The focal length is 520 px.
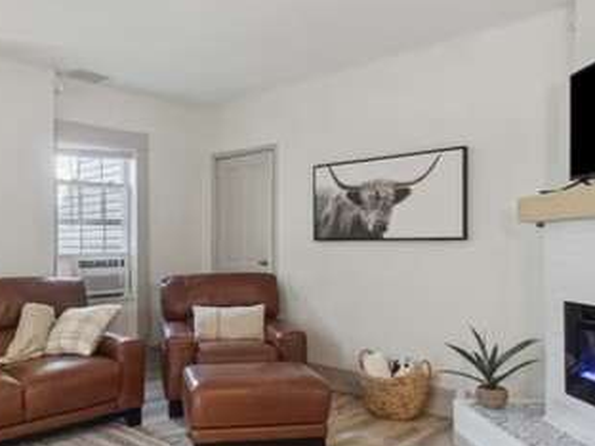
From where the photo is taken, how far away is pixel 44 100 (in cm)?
397

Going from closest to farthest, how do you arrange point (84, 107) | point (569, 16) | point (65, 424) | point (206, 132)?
point (65, 424)
point (569, 16)
point (84, 107)
point (206, 132)

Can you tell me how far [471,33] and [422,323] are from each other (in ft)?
6.66

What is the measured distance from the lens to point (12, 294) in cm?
326

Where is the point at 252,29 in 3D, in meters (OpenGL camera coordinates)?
(-0.32, 1.27, -3.47)

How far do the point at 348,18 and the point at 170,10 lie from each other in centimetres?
111

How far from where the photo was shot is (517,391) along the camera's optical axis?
11.4 ft

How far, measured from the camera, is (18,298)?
3.27 metres

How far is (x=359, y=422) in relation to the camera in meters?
3.47

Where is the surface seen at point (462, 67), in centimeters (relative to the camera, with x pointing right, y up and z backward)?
(110, 106, -382)

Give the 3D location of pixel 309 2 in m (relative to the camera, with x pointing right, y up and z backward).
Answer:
(0.05, 1.29, -3.14)

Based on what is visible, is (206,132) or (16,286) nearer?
(16,286)

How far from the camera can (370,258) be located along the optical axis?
4.19 meters

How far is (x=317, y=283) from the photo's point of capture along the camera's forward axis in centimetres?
450

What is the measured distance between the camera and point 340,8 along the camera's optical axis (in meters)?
3.25

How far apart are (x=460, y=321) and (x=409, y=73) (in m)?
1.85

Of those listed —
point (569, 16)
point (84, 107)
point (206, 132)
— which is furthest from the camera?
point (206, 132)

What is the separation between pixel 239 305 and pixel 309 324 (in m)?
0.70

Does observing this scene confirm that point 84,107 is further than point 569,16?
Yes

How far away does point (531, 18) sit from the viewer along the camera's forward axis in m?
3.54

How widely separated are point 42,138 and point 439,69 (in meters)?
3.06

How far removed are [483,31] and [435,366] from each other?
2.31m

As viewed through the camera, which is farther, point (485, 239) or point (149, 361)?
point (149, 361)
